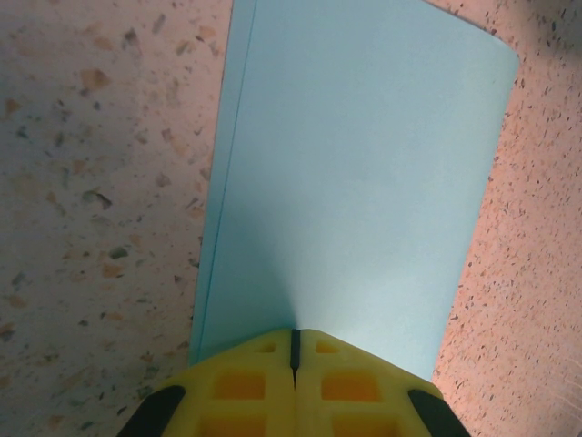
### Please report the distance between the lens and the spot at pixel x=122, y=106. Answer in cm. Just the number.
5.9

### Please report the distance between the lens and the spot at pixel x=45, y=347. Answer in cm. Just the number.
6.2

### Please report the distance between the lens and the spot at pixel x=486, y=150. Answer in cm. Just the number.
12.3

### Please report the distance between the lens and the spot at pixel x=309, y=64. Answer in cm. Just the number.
7.6

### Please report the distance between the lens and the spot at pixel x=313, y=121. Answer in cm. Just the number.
8.1

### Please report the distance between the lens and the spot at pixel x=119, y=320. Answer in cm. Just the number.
6.8

